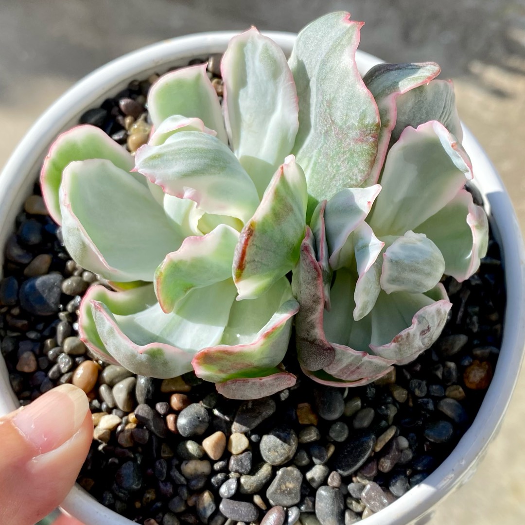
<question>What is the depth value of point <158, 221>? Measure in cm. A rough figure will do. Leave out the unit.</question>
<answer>18</answer>
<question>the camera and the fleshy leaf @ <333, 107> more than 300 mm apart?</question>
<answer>No</answer>
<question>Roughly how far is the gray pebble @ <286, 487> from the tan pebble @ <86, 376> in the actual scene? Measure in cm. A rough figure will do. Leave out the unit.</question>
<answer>5</answer>
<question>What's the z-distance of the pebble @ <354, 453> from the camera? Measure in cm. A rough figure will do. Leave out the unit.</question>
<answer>17</answer>
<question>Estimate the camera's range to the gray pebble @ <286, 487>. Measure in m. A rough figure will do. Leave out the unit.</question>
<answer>0.17</answer>
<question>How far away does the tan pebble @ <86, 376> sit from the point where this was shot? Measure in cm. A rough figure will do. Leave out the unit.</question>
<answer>18</answer>
